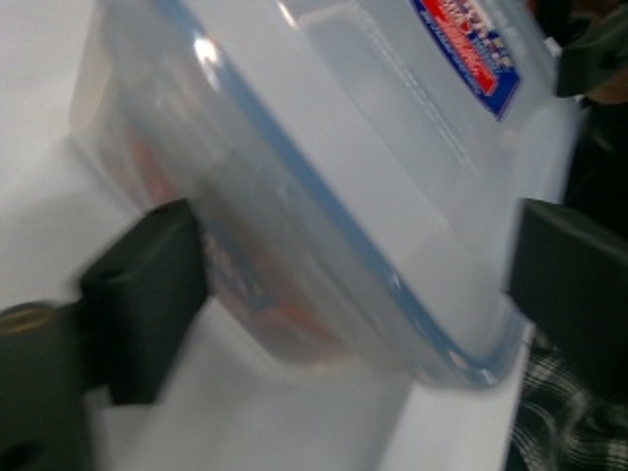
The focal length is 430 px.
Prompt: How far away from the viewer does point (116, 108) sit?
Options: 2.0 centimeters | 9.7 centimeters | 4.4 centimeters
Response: 9.7 centimeters

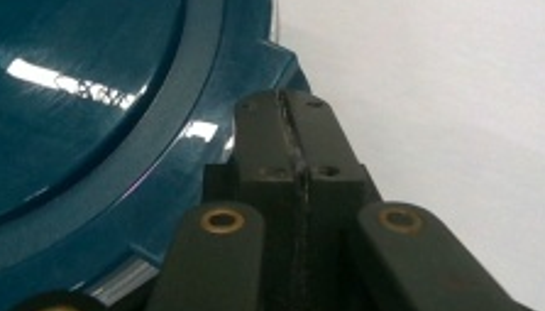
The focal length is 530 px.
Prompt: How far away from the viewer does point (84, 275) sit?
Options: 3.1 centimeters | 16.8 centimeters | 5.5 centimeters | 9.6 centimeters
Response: 9.6 centimeters

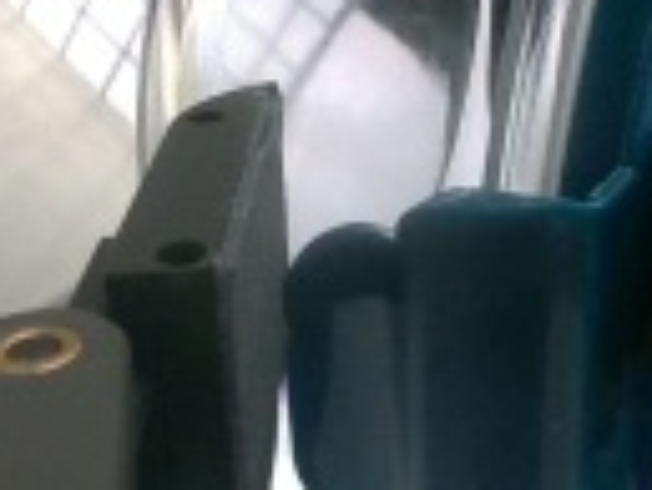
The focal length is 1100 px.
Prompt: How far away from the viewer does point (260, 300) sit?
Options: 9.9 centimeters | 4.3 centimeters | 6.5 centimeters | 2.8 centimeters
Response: 9.9 centimeters

